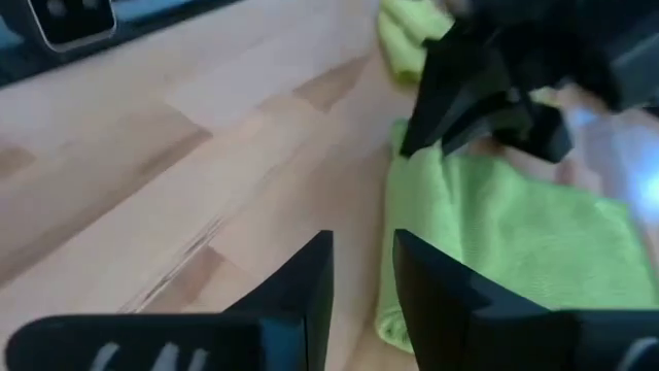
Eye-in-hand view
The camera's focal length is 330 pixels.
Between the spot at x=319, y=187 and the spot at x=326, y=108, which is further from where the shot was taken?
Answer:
spot at x=326, y=108
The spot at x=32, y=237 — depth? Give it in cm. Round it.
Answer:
14
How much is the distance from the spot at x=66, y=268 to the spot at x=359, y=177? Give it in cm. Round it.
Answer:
15
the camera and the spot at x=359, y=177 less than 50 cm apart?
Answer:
yes
